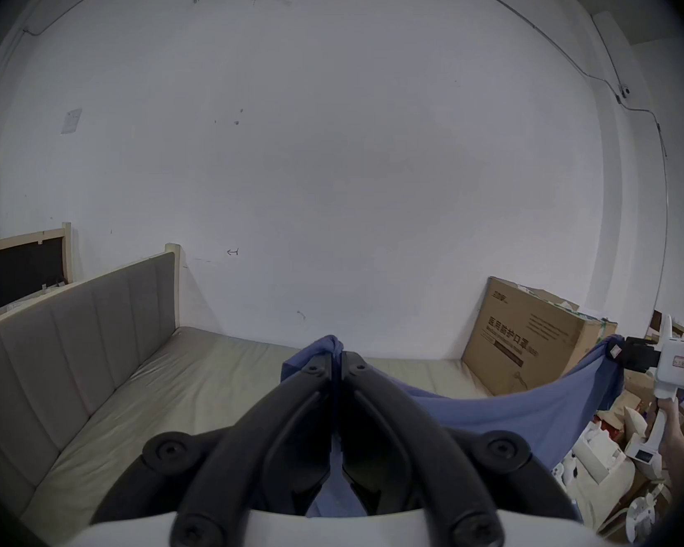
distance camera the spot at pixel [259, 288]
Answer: 38in
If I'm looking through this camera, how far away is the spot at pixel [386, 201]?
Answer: 37in
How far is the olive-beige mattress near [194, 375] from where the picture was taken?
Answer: 27in
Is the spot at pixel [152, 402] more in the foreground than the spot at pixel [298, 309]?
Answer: yes
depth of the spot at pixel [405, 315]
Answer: 43in
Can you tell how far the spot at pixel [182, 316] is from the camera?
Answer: 37in
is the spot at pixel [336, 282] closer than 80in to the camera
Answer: yes
